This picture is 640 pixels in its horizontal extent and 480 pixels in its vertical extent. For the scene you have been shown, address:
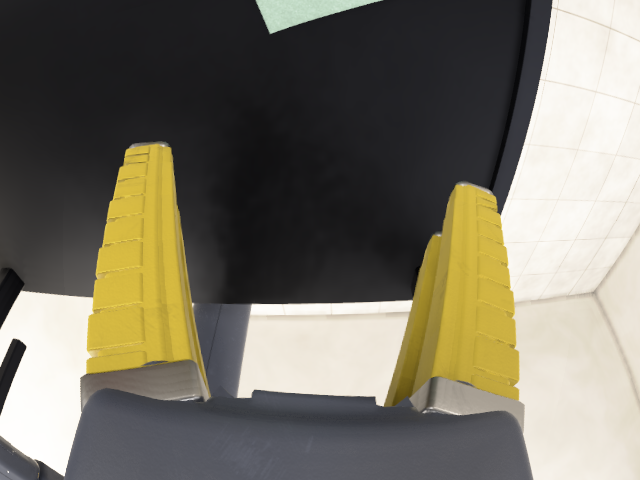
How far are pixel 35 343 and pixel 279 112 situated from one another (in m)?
1.907

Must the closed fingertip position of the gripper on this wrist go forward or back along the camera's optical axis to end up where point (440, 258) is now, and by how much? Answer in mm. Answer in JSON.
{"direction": "back", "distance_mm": 36}

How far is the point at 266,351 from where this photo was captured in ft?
6.188

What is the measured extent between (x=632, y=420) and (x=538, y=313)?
1085 millimetres

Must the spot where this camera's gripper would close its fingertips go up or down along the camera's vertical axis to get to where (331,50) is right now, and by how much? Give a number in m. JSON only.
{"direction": "up", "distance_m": 0.183}

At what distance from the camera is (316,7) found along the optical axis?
0.899 ft

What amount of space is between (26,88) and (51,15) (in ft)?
0.410

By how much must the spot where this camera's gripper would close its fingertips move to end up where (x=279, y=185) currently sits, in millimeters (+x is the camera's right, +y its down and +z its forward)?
(-51, -55, 289)

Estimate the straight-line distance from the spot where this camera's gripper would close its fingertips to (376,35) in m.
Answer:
0.254

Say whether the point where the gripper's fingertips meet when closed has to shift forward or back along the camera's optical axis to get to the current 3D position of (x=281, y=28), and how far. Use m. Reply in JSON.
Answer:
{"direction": "forward", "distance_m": 0.144}

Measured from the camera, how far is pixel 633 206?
4.414 ft

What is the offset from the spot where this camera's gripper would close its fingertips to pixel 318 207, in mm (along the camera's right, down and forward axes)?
(2, -27, 315)

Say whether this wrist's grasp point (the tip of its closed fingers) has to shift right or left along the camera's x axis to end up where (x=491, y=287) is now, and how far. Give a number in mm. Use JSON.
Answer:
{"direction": "right", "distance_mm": 54}

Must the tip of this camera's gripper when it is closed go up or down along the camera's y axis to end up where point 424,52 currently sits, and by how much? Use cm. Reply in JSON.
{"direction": "up", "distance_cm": 18.5}

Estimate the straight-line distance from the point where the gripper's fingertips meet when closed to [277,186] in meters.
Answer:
0.300

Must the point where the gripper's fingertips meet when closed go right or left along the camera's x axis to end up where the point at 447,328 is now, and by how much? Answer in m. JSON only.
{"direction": "right", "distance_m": 0.036}

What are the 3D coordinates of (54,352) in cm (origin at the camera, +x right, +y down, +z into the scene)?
(-155.8, 66.0, 139.7)

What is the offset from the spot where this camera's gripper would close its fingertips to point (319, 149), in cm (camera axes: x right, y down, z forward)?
(0.3, -9.3, 25.0)

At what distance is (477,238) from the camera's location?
0.341ft

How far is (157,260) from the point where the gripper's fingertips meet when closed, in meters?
0.083
